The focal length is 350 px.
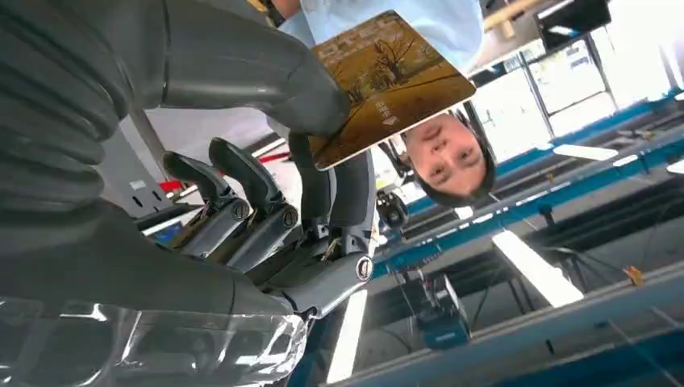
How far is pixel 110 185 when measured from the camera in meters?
1.23

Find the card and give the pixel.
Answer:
(388, 76)

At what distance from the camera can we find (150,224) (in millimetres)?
1237
